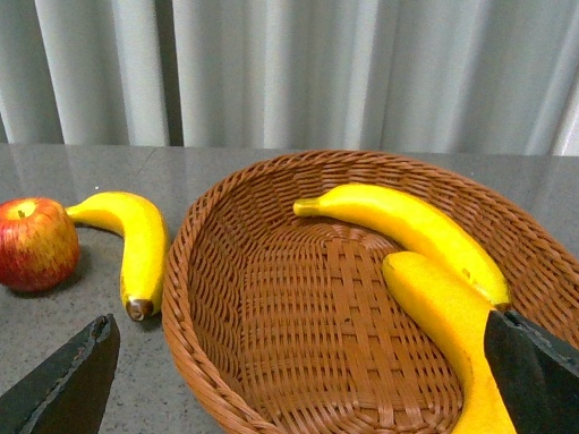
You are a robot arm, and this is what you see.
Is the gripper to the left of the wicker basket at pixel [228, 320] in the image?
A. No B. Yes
A.
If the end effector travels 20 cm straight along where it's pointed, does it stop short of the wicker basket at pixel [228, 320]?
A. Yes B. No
B.
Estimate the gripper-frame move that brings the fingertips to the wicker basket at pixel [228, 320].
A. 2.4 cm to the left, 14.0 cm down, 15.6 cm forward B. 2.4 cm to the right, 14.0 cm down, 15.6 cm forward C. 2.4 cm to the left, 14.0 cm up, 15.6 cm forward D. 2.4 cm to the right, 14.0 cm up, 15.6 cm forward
A.
